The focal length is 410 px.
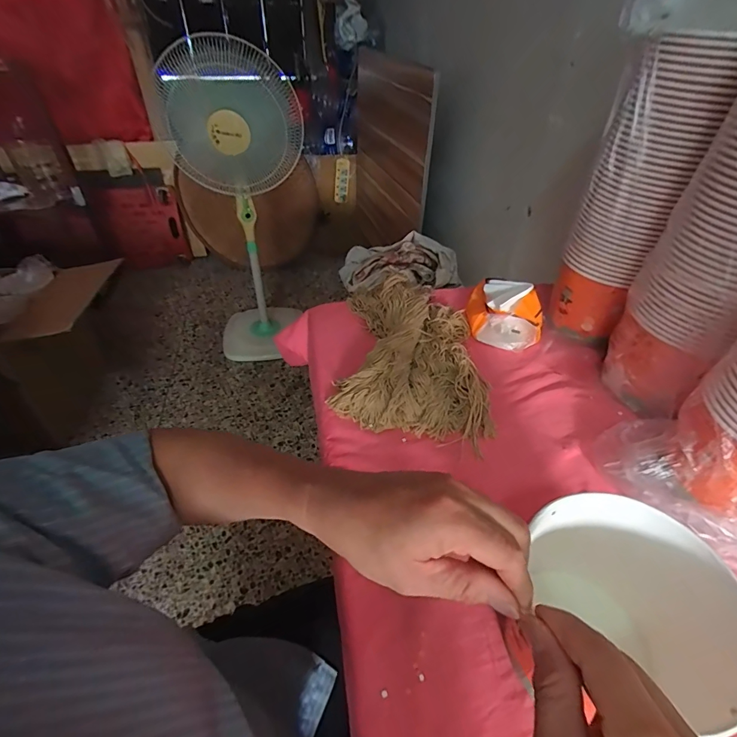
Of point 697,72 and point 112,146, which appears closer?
point 697,72

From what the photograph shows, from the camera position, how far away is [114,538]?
0.301 metres

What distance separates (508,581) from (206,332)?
79.86 inches

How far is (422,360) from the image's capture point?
2.077 ft

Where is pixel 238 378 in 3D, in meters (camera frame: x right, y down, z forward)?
(-0.558, 0.045, 1.752)

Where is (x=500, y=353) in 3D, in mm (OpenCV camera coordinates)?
(232, -27, 715)

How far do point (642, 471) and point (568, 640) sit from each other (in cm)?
36.9

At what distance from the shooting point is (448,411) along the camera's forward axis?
584mm

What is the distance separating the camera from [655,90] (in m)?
0.498

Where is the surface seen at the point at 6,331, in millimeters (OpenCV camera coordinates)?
(-1078, -111, 1211)

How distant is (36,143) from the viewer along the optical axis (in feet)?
5.699

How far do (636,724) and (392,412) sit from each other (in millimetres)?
422

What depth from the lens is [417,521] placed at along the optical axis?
0.783 feet

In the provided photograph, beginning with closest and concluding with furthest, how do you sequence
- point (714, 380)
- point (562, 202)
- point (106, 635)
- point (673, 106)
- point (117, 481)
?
point (106, 635)
point (117, 481)
point (714, 380)
point (673, 106)
point (562, 202)

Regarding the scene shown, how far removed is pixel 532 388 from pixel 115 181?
251.8 centimetres

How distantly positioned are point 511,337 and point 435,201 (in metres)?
1.016

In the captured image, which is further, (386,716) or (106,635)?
(386,716)

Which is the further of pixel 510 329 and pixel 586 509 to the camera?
pixel 510 329

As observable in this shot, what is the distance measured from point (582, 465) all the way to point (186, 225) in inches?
93.81

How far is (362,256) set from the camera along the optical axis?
1.413 metres

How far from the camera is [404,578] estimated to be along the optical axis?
25.0cm

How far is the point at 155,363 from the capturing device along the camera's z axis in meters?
1.813

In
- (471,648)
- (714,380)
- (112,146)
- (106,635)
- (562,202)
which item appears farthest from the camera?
(112,146)
